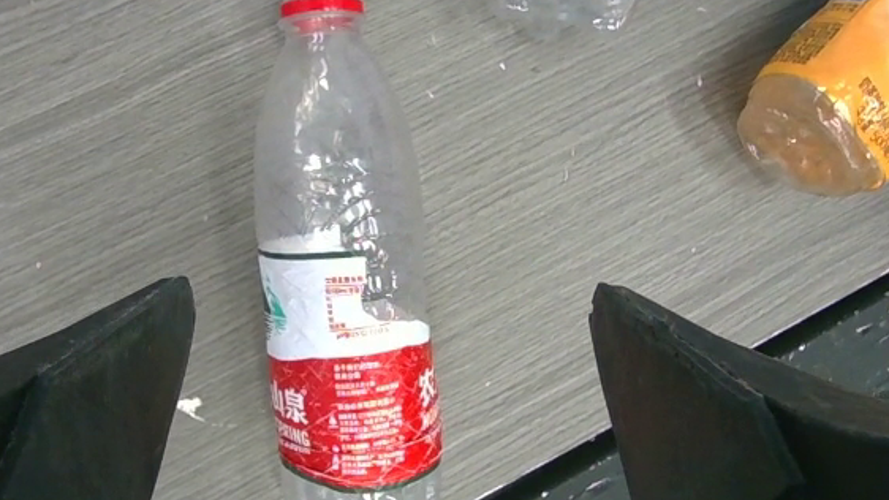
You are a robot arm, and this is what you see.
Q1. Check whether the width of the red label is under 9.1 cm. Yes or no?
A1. yes

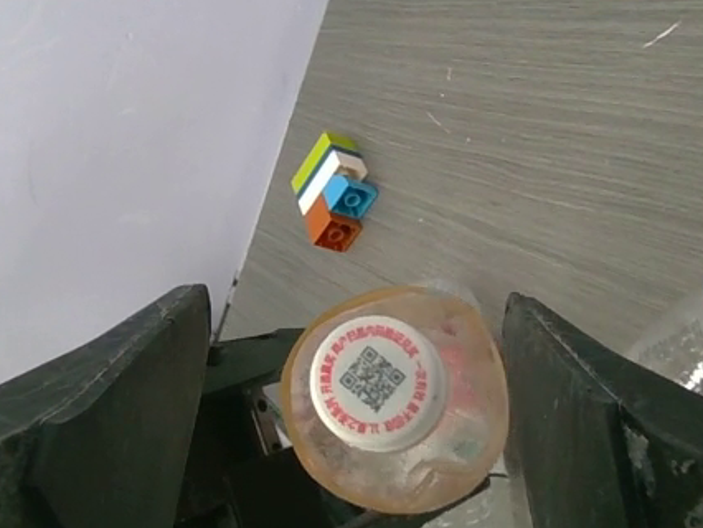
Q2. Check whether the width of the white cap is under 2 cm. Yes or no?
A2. no

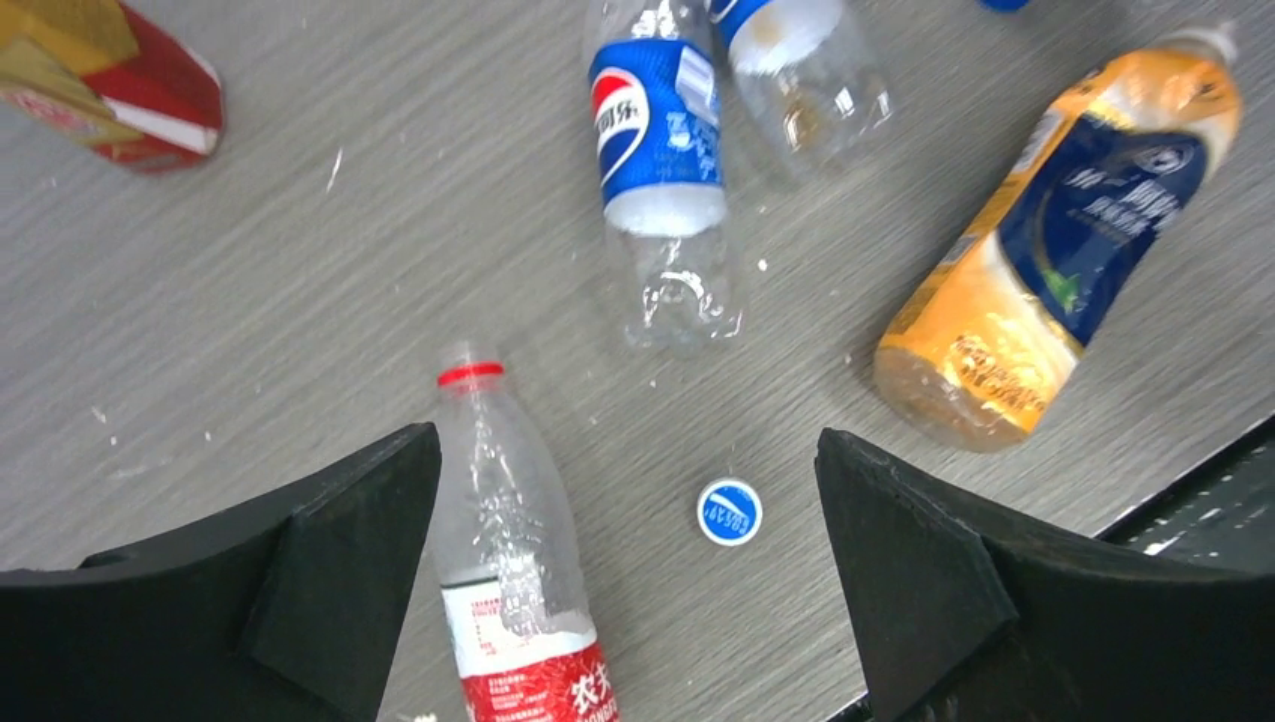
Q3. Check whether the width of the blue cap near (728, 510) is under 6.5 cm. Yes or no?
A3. yes

